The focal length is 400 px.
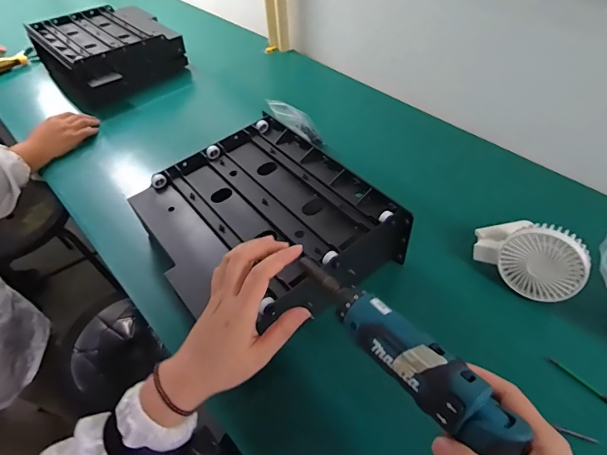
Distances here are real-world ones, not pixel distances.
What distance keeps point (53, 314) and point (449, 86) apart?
1706 millimetres

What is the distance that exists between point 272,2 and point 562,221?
0.887 m

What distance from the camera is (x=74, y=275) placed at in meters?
1.697

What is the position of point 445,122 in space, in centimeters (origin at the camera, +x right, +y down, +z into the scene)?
(30.1, -22.3, 83.8)

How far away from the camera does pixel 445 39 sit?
0.818 m

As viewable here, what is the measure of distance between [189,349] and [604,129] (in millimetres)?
683

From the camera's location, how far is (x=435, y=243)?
2.533ft

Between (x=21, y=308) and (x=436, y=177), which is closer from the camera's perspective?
(x=436, y=177)

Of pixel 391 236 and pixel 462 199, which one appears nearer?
pixel 391 236

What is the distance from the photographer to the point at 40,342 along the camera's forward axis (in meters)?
0.958

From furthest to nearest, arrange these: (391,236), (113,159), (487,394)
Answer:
1. (113,159)
2. (391,236)
3. (487,394)

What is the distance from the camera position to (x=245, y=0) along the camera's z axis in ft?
6.086

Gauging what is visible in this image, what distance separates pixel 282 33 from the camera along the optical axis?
1101 mm

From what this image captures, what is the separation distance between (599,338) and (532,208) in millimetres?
216

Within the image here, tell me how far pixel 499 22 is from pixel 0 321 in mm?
1160

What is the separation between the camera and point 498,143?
2.466 feet

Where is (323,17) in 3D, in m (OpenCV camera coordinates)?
(0.051, -0.532, 1.003)

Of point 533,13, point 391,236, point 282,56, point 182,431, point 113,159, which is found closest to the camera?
point 182,431

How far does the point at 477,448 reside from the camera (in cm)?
26.3

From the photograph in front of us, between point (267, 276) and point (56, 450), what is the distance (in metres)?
0.265

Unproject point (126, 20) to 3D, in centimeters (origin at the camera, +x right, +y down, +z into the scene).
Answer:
(-49.5, -57.9, 110.2)

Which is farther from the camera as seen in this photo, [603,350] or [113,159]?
[113,159]

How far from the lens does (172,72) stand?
1.033 metres
